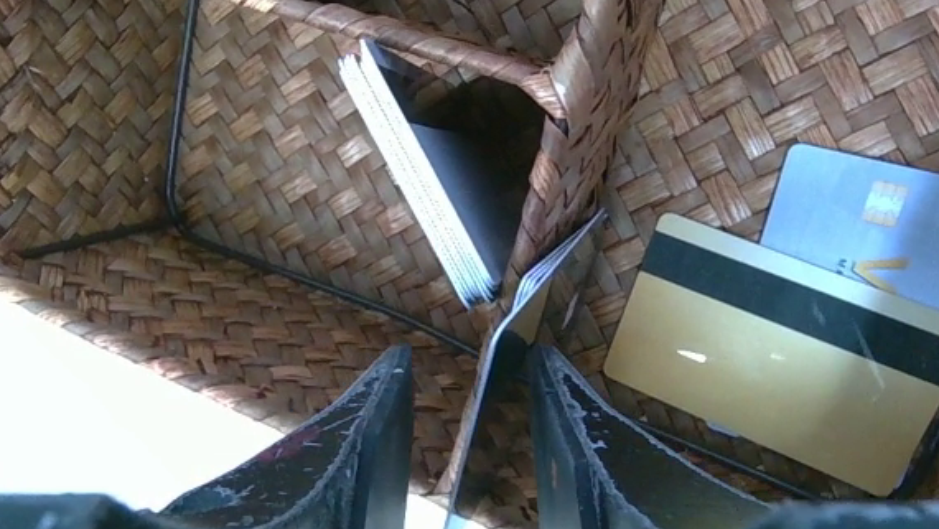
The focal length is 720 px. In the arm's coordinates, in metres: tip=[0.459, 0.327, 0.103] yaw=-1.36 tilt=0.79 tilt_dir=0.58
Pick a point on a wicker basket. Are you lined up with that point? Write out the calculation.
Wicker basket: pixel (885, 7)
Where the gripper would land if lowered straight down: (477, 352)
Offset right in the image ≈ 0.083 m
Offset up in the image ≈ 0.079 m
Image right, in the arm's axes = (cos(yaw), sin(yaw)) = (cos(-1.36), sin(-1.36)) = (0.209, -0.978)
Image up, in the arm's axes = (-sin(yaw), cos(yaw)) = (0.978, 0.209)
Move = offset right × image right + offset up × image up = 0.083 × (0.209, -0.978) + 0.079 × (0.978, 0.209) = (0.095, -0.065) m
New position = tip + move = (0.459, 0.327) + (0.095, -0.065) = (0.554, 0.262) m
Length of the move = √(0.095² + (-0.065)²) = 0.115 m
Lined up (within 0.02 m)? 0.115 ≥ 0.02, so no
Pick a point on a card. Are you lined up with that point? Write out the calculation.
Card: pixel (895, 224)
Where the gripper would land if lowered straight down: (477, 352)
Offset right in the image ≈ 0.090 m
Offset up in the image ≈ 0.024 m
Image right, in the arm's axes = (cos(yaw), sin(yaw)) = (cos(-1.36), sin(-1.36)) = (0.209, -0.978)
Image up, in the arm's axes = (-sin(yaw), cos(yaw)) = (0.978, 0.209)
Move = offset right × image right + offset up × image up = 0.090 × (0.209, -0.978) + 0.024 × (0.978, 0.209) = (0.042, -0.083) m
New position = tip + move = (0.459, 0.327) + (0.042, -0.083) = (0.501, 0.244) m
Length of the move = √(0.042² + (-0.083)²) = 0.093 m
Lined up (within 0.02 m)? 0.093 ≥ 0.02, so no
